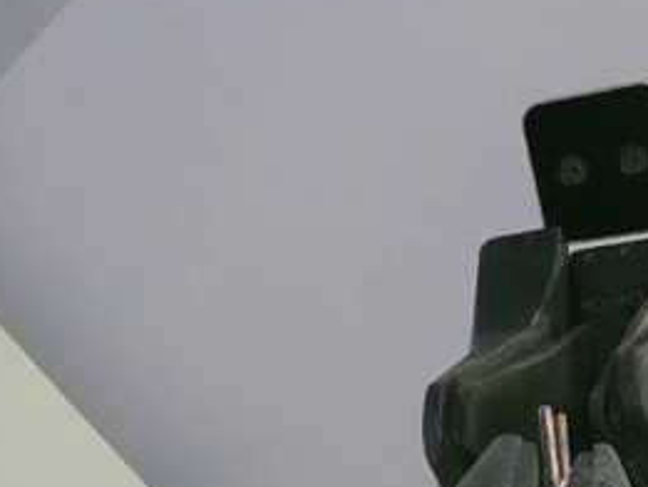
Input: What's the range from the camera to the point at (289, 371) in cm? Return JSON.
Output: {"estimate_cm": 88}
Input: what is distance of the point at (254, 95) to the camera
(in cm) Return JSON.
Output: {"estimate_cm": 91}
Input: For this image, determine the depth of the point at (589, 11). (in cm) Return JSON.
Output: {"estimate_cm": 83}
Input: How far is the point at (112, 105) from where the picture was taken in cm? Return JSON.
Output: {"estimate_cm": 95}
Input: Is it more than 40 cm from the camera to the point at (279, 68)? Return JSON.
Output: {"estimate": true}
